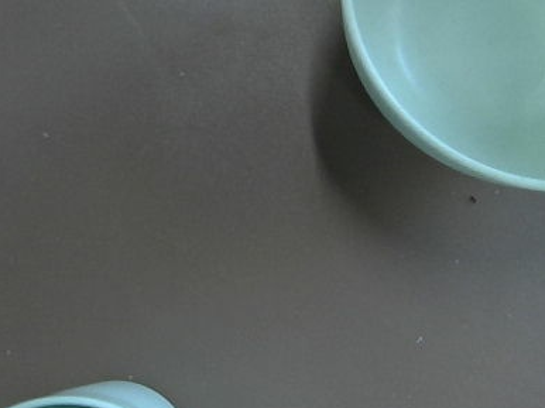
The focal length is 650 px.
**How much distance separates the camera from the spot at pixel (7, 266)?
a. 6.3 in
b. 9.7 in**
b

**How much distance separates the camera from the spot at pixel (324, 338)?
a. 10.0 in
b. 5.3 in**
a

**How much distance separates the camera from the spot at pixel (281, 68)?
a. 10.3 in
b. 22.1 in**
a

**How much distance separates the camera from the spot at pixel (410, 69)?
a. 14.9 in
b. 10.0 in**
b

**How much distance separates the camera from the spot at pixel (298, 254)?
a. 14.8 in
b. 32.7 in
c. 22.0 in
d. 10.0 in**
d

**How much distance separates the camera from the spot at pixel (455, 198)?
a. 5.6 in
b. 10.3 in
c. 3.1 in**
b

